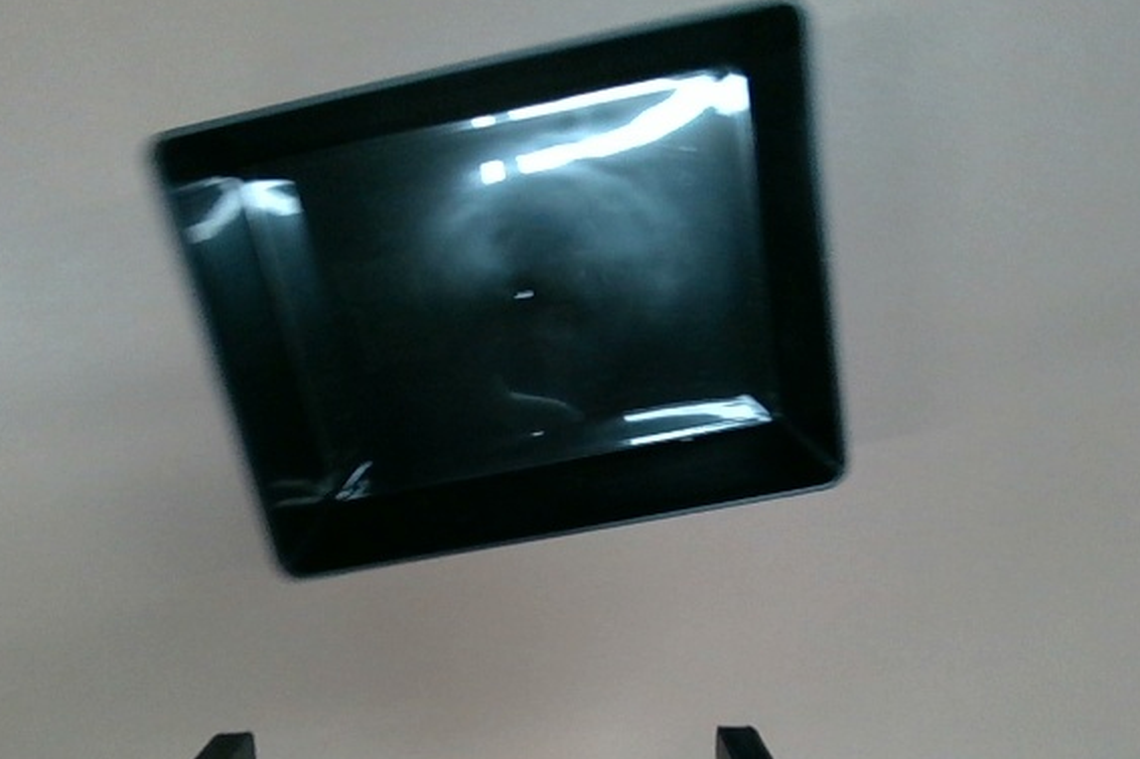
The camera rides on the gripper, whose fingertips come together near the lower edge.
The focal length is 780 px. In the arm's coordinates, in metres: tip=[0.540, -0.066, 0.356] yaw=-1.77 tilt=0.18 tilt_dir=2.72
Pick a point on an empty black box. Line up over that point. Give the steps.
Empty black box: at (556, 508)
Where the gripper would land: (538, 391)
Gap right in the image ~ 0.012 m
Gap up in the image ~ -0.060 m
Image right, in the arm's axes = (cos(yaw), sin(yaw)) = (cos(-1.77), sin(-1.77)) = (-0.198, -0.980)
Image up, in the arm's axes = (-sin(yaw), cos(yaw)) = (0.980, -0.198)
Move = gap right * image right + gap up * image up = 0.012 * (-0.198, -0.980) + (-0.060) * (0.980, -0.198) = (-0.061, 0.000) m
Goal = tip + move = (0.540, -0.066) + (-0.061, 0.000) = (0.479, -0.066) m
Length of the move = sqrt((-0.061)**2 + 0.000**2) = 0.061 m
Lined up to begin with (within 0.02 m)? 0.061 >= 0.02, so no
